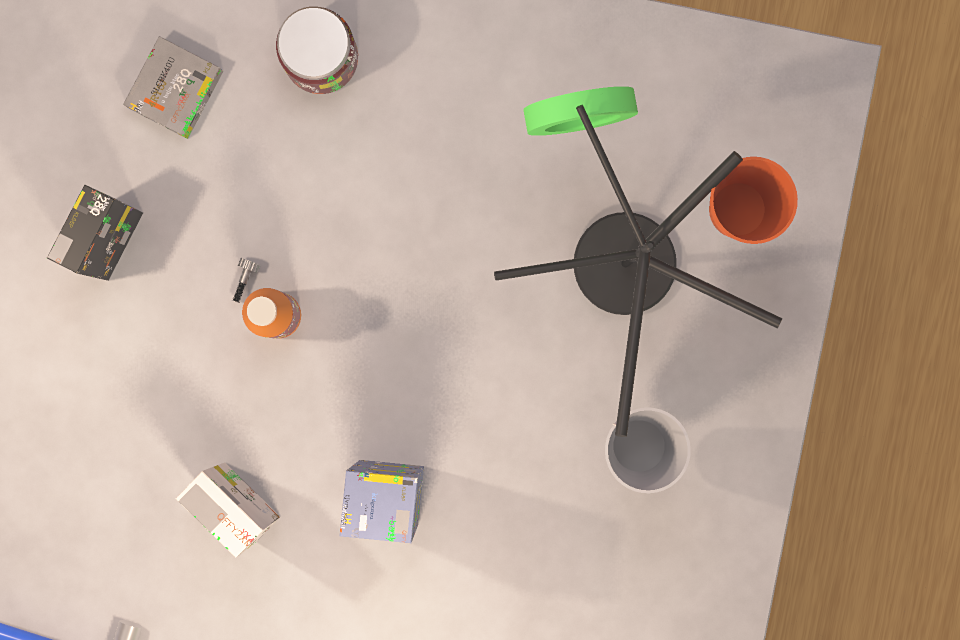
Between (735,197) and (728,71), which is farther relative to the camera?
(728,71)

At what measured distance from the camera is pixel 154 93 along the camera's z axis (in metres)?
1.981

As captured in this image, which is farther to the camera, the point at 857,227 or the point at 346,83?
the point at 857,227

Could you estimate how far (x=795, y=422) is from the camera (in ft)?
6.564

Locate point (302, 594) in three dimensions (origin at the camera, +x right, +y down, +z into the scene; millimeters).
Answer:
(-198, 306, 1995)

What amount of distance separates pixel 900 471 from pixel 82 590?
4.132ft

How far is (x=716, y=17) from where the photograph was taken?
6.602 feet

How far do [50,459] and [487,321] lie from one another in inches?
20.15

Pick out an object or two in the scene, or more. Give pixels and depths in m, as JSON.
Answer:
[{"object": "cup", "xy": [648, 451], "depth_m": 1.910}, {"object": "bolt", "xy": [245, 276], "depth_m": 1.988}]

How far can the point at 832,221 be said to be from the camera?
2006 millimetres

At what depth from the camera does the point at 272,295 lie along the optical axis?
1.881m

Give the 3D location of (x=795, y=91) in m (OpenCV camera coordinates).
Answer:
(0.354, -0.257, 2.010)

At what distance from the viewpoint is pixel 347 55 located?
1.920 metres

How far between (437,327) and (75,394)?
0.412m

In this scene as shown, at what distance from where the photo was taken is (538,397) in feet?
6.566

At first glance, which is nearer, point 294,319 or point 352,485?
point 352,485

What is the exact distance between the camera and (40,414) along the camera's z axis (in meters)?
2.001

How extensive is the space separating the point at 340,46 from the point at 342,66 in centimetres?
2.5
